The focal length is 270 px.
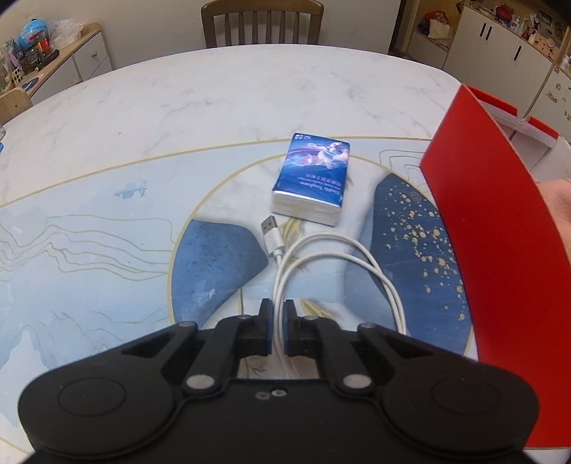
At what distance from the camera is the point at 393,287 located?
17.7cm

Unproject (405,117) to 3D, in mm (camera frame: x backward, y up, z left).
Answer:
(-291, 163, -160)

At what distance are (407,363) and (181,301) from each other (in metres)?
0.148

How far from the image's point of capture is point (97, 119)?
273 mm

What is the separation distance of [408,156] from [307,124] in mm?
114

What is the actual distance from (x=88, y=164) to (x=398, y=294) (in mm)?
331

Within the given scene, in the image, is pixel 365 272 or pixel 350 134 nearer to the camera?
pixel 365 272

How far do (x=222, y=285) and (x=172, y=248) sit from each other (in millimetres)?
49

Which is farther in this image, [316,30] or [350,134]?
[316,30]

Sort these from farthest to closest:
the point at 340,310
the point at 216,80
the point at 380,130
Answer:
the point at 216,80, the point at 380,130, the point at 340,310

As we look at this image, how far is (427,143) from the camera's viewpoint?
26.9cm

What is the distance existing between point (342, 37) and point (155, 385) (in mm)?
1304

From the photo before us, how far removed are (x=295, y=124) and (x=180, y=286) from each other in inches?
7.83

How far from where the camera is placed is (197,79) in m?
0.313

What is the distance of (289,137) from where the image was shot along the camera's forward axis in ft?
0.827

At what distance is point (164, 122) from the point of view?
0.861 feet

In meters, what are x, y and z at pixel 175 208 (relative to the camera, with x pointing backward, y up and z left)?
(-0.206, 0.029, 0.087)

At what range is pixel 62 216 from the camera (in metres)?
0.198

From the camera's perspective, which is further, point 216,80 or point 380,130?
point 216,80

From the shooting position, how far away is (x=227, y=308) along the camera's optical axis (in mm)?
170

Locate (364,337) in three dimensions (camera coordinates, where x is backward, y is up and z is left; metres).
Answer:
(-0.089, -0.034, -0.030)

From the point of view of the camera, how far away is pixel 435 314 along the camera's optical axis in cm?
17.2

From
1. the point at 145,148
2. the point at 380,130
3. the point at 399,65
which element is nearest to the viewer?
the point at 145,148
